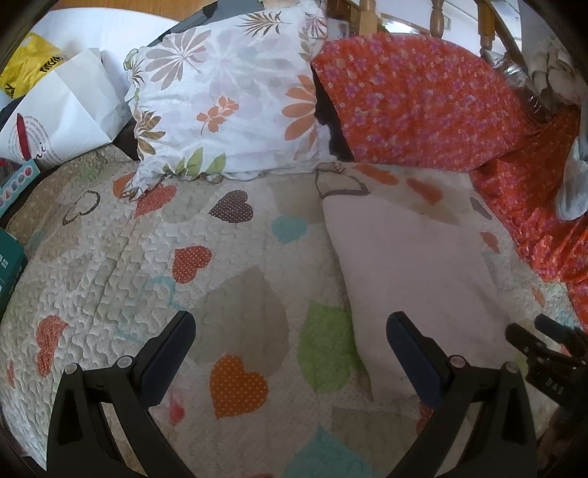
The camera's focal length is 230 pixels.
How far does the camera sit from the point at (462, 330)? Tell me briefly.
Around 0.170 meters.
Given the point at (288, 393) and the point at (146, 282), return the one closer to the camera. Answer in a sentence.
The nearer one is the point at (288, 393).
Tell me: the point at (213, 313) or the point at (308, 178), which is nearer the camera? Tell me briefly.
Closer: the point at (213, 313)
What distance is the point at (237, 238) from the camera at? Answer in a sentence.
It's roughly 0.309 meters from the lens.
